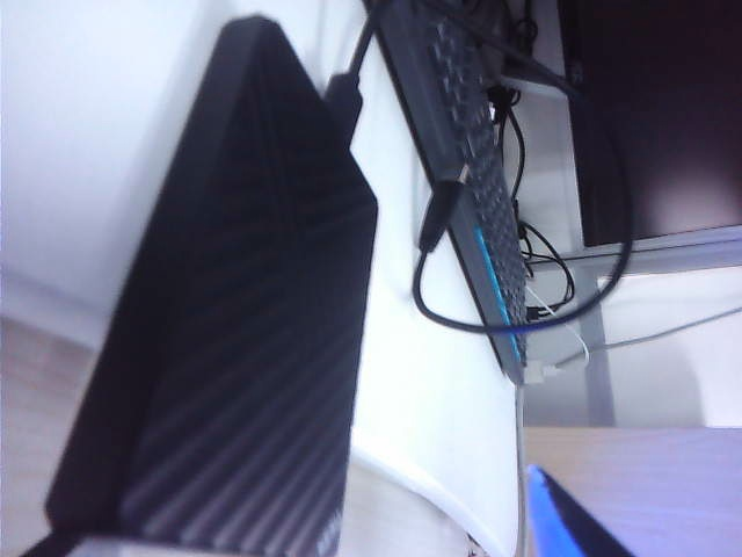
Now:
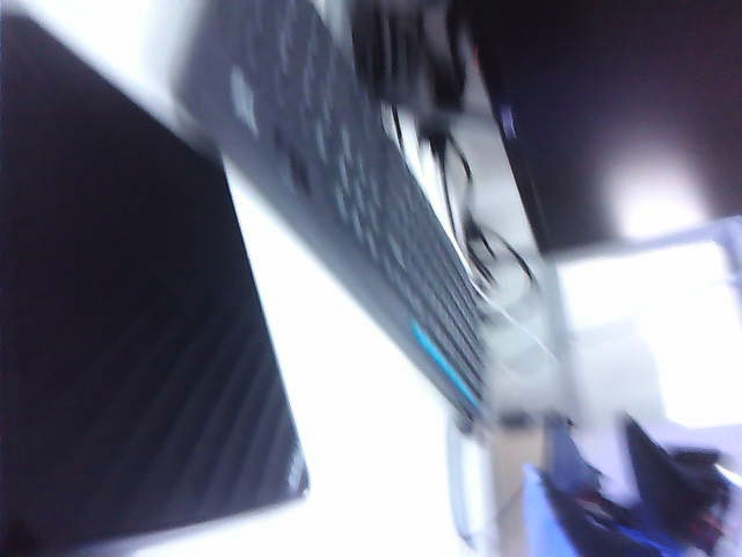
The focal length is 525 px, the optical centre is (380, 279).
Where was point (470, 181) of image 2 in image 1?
[522, 161]
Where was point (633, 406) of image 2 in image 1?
[672, 412]
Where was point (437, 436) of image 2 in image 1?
[485, 369]
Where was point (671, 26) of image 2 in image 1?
out of view
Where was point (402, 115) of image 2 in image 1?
hidden
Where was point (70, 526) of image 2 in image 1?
on the gripper
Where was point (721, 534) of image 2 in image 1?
out of view
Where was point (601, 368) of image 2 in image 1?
[640, 372]
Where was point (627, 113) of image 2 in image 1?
[694, 74]
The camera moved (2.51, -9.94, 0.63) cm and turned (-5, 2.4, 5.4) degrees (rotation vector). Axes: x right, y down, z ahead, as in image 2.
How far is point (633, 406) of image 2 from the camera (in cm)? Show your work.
Match in image 1: (672, 412)
Lens distortion: small
Without the rotation = (672, 412) rotated by (5, -2.4, -5.4) degrees = (648, 336)
Disparity in y = 336 - 406 = -70 px
Pixels from centre = 336 - 279 = 57 px
Depth = (focal length * move down - pixels from centre * move ahead) / disparity = (525 * (-9.94) - 57 * 0.63) / (-70) = (-5218.5 - 35.91) / (-70) = -5254.41 / (-70) = 75.1 cm
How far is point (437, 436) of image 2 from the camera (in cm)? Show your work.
Match in image 1: (485, 369)
Lens distortion: small
Without the rotation = (485, 369) rotated by (5, -2.4, -5.4) degrees = (467, 313)
Disparity in y = 313 - 436 = -123 px
Pixels from centre = 313 - 279 = 34 px
Depth = (focal length * move down - pixels from centre * move ahead) / disparity = (525 * (-9.94) - 34 * 0.63) / (-123) = (-5218.5 - 21.42) / (-123) = -5239.92 / (-123) = 42.6 cm
